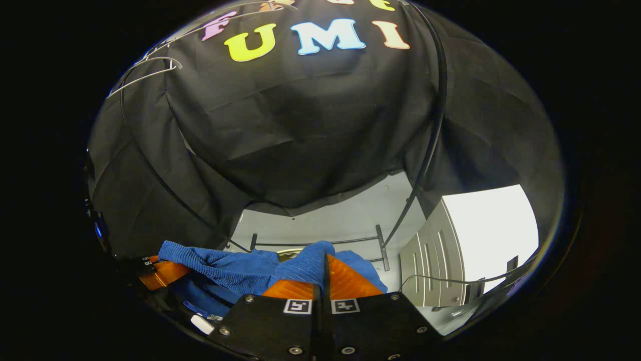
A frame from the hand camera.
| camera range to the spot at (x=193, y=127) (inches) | 26.5 |
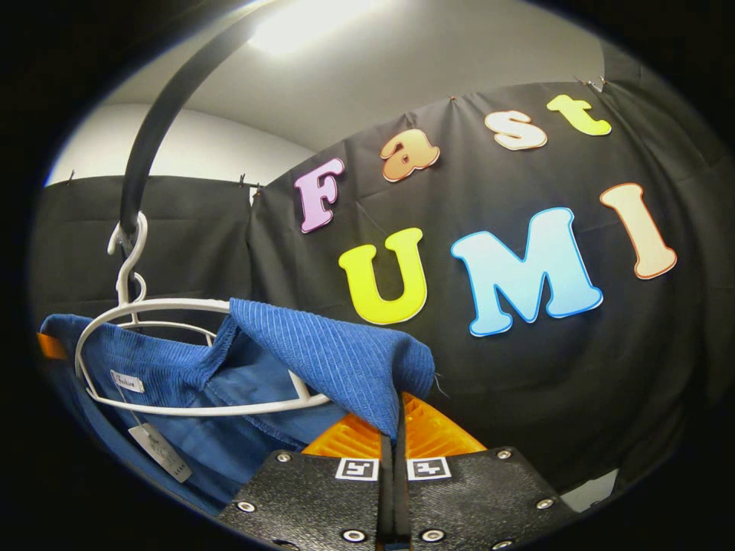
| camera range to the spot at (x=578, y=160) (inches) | 16.8 |
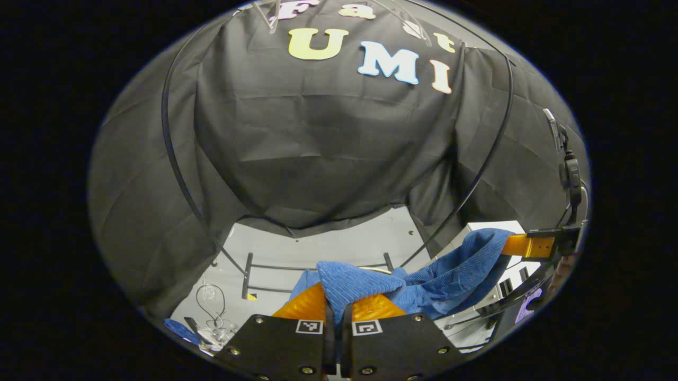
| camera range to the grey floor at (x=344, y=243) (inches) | 41.9 |
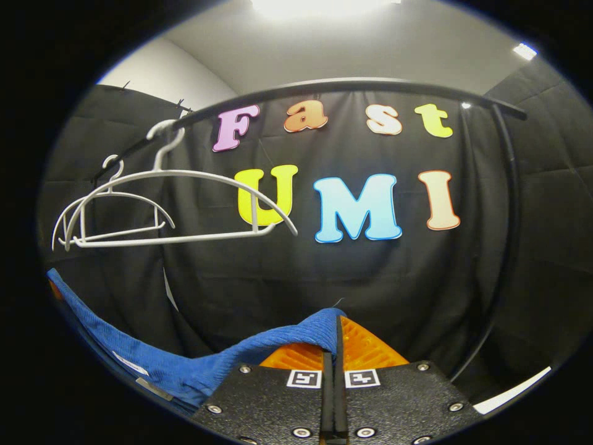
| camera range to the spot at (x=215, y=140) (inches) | 39.4 |
